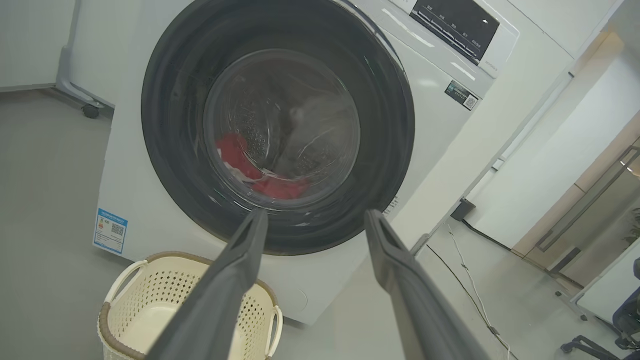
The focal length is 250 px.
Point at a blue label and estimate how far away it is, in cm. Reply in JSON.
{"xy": [110, 230], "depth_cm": 49.6}
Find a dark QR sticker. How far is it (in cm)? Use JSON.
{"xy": [460, 94], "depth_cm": 41.1}
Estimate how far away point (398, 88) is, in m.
0.39
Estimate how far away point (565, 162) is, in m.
2.43
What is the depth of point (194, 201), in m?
0.44
